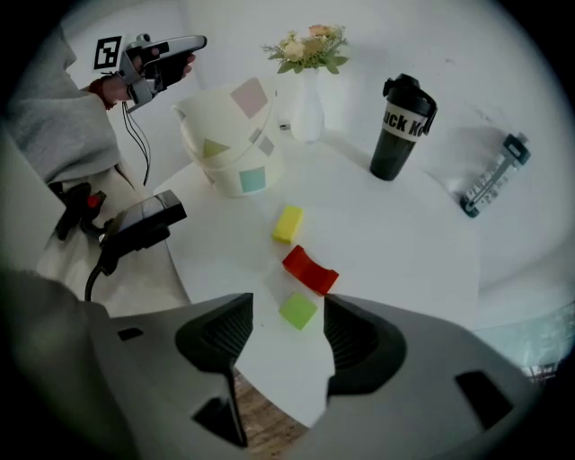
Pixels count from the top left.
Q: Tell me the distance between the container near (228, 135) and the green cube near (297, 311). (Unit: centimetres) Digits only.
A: 24.5
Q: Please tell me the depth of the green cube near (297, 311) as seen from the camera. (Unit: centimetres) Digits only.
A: 14.3
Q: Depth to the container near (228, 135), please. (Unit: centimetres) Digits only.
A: 15.8
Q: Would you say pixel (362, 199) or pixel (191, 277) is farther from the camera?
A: pixel (362, 199)
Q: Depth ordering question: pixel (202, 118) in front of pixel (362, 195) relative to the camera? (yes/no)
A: yes
